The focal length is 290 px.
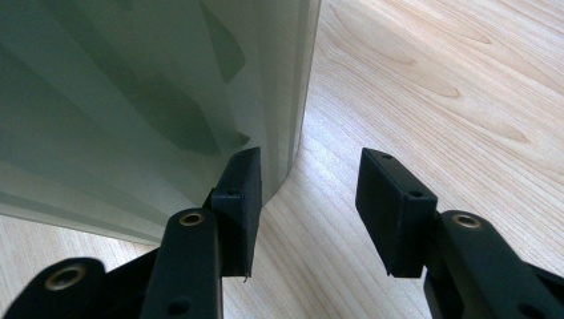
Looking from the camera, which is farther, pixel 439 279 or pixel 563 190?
pixel 563 190

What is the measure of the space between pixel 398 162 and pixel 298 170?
101 millimetres

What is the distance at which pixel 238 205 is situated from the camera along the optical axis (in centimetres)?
7.2

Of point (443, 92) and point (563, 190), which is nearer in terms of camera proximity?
point (563, 190)

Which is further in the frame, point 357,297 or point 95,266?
point 357,297

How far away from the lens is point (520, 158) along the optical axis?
180mm

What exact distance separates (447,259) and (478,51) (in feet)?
0.754

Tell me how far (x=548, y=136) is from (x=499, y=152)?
36mm

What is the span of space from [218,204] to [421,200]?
0.049 meters

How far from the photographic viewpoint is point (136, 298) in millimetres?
58

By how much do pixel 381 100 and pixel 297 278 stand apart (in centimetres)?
13.5

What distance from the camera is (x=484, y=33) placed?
234 millimetres

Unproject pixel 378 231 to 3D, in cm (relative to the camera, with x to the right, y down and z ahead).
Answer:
(2.9, 2.2, 8.7)

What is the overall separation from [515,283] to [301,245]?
0.123 metres

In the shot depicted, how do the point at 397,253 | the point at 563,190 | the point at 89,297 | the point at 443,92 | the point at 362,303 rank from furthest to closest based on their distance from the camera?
the point at 443,92, the point at 563,190, the point at 362,303, the point at 397,253, the point at 89,297

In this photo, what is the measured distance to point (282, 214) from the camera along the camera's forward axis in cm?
17.4

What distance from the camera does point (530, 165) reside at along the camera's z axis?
0.178 metres

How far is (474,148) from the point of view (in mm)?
186

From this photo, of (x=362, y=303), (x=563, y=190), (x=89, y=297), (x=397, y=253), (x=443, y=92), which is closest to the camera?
(x=89, y=297)

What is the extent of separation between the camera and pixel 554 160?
0.585ft

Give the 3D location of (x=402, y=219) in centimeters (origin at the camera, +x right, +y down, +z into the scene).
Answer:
(3.0, 1.5, 7.3)

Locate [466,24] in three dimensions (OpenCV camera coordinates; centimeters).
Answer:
(15.5, -11.3, 24.1)

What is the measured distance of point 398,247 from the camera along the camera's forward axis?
7.6 centimetres
